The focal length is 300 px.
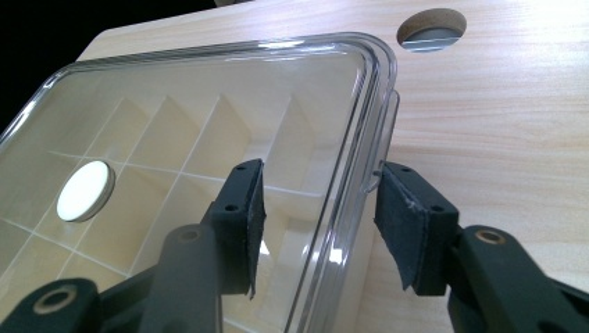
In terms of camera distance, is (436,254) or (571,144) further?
(571,144)

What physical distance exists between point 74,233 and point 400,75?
0.852 feet

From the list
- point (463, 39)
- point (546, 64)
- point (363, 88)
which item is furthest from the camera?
point (463, 39)

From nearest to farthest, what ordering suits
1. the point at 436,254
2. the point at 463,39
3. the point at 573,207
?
the point at 436,254, the point at 573,207, the point at 463,39

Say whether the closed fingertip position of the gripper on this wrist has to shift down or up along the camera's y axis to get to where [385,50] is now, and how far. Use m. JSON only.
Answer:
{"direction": "up", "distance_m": 0.054}

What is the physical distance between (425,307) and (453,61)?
16.3cm

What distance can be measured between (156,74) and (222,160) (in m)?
0.082

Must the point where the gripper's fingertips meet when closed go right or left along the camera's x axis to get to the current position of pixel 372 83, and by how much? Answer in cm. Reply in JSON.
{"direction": "right", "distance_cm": 2.1}

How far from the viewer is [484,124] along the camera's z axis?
0.180 meters

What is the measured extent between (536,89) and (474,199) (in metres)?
0.081

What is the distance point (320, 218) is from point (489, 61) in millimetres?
185

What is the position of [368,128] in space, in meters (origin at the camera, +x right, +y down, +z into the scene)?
(0.025, -0.013, 0.102)

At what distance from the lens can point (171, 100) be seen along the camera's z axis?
0.236 metres

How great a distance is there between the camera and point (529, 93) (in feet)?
0.586

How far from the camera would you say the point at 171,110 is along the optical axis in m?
0.237

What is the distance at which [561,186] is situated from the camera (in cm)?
15.0

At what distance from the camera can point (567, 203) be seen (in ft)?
0.477

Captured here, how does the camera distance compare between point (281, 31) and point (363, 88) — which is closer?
point (363, 88)

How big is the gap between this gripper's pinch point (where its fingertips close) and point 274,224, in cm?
7.8

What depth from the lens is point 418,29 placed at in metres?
0.249

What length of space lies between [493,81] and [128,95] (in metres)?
0.274

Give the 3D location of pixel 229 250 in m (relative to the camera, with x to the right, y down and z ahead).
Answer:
(-0.016, 0.021, 0.073)

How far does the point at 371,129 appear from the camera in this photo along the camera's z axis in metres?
0.102

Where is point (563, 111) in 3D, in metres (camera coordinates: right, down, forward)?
(0.150, -0.030, 0.167)

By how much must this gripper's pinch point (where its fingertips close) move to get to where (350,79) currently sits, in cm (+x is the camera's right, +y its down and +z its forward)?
(2.1, -5.2, 4.5)

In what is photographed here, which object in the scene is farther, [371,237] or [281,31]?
[281,31]

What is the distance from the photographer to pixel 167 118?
0.235 m
